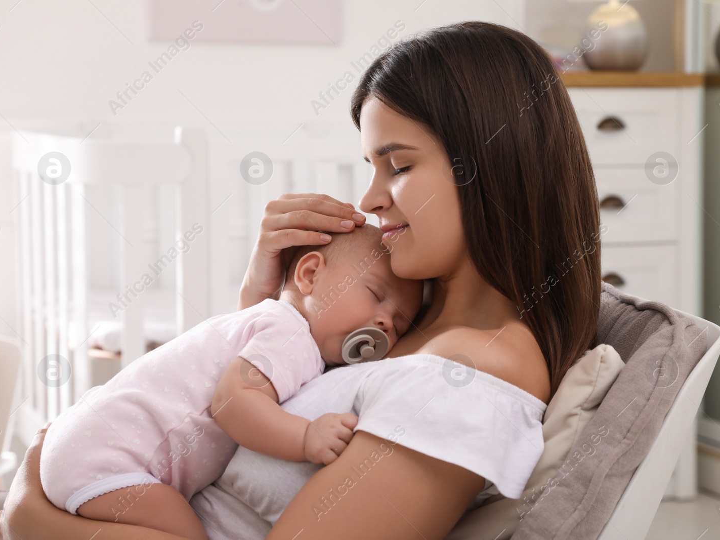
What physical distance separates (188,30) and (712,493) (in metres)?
2.58

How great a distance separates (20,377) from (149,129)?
1112 mm

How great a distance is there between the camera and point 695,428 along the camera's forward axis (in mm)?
2491

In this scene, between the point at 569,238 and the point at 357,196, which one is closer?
the point at 569,238

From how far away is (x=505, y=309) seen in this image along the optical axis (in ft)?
3.12

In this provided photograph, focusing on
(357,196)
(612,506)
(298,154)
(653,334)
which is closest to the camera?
(612,506)

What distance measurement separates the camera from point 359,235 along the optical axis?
1.01m

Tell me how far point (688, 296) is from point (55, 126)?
7.84ft

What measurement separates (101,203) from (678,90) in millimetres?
2127

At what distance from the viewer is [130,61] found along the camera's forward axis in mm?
2609

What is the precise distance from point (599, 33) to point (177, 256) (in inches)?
67.3

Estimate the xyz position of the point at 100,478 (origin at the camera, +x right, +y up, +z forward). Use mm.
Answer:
(-306, -246, 815)

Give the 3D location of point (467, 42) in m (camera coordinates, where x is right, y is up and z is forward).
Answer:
(0.14, 0.30, 0.91)

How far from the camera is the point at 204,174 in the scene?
170 centimetres

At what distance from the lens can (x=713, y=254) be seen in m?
2.57

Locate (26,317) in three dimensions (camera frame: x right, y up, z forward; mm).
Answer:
(-1151, -162, 2384)

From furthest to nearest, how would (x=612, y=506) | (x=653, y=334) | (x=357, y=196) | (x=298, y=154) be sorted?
1. (x=357, y=196)
2. (x=298, y=154)
3. (x=653, y=334)
4. (x=612, y=506)

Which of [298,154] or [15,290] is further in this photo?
[15,290]

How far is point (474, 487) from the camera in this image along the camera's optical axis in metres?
0.78

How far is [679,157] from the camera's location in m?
2.38

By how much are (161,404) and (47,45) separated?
7.12ft

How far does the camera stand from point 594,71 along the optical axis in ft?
8.36

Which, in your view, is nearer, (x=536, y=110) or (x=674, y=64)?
(x=536, y=110)
